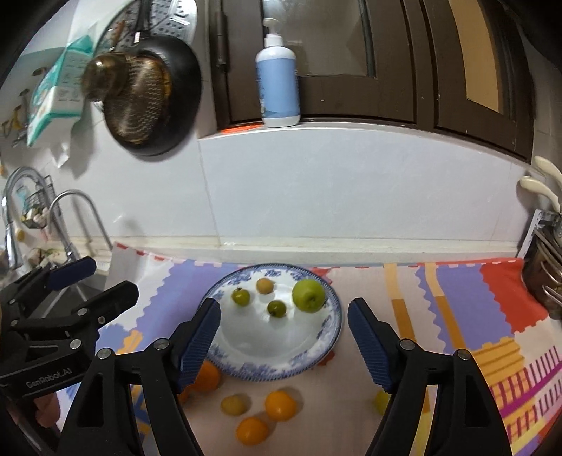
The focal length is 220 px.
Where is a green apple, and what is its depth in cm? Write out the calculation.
Position in the image: (309, 295)
Edges: (292, 295), (325, 295)
Size in pixels = 325 - 292 = 33 px
Physical size ≈ 4.7 cm
Depth = focal length * physical size / size in pixels = 220 * 4.7 / 33 = 31.3 cm
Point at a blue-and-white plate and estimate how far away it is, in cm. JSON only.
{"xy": [254, 346], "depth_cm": 26.6}
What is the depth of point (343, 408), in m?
0.184
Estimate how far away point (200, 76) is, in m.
0.236
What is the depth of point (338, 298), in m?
0.311
